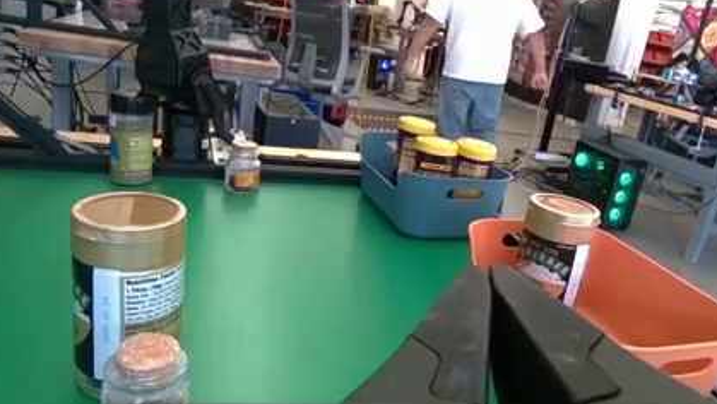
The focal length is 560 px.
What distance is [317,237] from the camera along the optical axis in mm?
634

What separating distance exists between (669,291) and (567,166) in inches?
143.57

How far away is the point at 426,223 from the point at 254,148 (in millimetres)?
247

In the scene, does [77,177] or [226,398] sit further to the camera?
[77,177]

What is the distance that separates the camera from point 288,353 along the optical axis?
0.418m

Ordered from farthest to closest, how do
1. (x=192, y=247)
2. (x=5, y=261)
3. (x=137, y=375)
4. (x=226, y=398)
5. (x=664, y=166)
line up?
(x=664, y=166) > (x=192, y=247) > (x=5, y=261) > (x=226, y=398) > (x=137, y=375)

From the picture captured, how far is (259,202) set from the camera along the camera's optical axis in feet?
2.346

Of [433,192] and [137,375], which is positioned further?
[433,192]

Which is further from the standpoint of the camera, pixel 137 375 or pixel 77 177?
pixel 77 177

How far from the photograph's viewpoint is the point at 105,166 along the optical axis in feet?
2.449

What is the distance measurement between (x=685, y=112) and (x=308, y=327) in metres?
3.092

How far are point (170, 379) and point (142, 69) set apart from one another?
1.634 feet

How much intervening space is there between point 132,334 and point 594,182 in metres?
3.483

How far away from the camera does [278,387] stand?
37.8 cm

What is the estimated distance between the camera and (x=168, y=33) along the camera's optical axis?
0.659 meters

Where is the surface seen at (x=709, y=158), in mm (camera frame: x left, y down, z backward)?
(-2135, -267, -3135)

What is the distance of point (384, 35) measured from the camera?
5.060 meters

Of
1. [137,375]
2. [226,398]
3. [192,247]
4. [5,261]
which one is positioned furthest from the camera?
[192,247]

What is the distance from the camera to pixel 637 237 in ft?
10.880

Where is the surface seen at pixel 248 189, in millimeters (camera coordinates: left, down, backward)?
(140, -17, -743)

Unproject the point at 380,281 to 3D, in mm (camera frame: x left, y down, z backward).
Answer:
(-23, 79, -551)

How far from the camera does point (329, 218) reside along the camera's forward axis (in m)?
0.697

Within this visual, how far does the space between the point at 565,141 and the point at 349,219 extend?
425.9 centimetres
